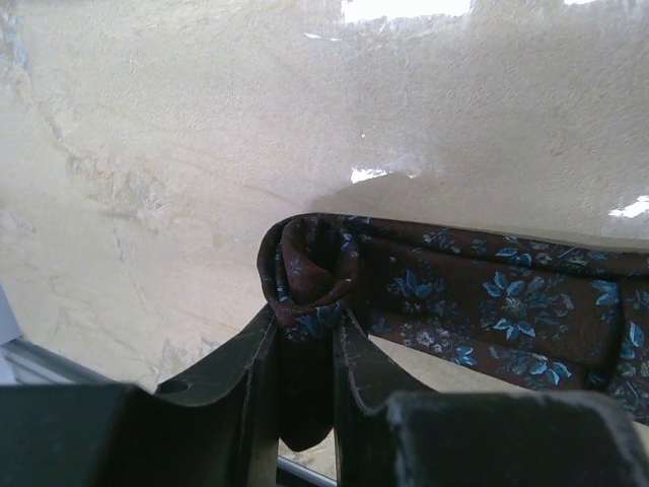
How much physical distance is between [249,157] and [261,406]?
11.9 centimetres

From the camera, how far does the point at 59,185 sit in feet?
0.85

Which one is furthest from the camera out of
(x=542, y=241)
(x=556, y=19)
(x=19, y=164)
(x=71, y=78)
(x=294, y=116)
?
(x=19, y=164)

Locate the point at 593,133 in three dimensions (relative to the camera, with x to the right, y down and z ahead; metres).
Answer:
(0.080, -0.035, 0.119)

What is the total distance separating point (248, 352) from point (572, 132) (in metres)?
0.12

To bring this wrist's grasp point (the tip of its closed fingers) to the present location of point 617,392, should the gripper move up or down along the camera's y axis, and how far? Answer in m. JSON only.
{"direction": "down", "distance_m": 0.022}

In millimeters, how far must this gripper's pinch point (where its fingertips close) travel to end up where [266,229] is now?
61

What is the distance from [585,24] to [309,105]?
0.307 ft

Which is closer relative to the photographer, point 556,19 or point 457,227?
point 556,19

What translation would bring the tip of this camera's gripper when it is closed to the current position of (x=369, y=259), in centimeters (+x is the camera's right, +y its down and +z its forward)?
(2.4, -1.9, 1.5)

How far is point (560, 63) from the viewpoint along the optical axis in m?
0.12

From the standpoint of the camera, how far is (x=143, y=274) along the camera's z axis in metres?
0.26

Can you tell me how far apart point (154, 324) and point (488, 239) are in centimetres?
22.9

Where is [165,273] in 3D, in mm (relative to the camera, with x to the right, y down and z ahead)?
(-102, 16, 244)

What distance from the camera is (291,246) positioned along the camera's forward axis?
14.0 cm

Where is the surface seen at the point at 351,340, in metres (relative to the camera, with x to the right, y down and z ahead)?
(0.005, 0.025, 0.104)

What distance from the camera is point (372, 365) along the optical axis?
8.8cm

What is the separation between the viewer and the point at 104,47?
19.5 cm

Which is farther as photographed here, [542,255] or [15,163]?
[15,163]

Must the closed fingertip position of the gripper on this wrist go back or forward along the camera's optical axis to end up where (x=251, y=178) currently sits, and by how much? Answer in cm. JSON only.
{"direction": "forward", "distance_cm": 3.7}

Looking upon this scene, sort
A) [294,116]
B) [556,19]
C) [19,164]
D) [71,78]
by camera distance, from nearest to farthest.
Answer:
[556,19]
[294,116]
[71,78]
[19,164]

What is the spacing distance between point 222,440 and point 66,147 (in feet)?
0.82

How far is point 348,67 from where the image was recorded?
0.477ft

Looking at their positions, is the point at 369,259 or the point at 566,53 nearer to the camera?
the point at 566,53

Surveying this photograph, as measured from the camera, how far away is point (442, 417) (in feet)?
0.10

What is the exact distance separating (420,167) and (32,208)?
0.29 metres

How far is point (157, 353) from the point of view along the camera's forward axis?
28.6 cm
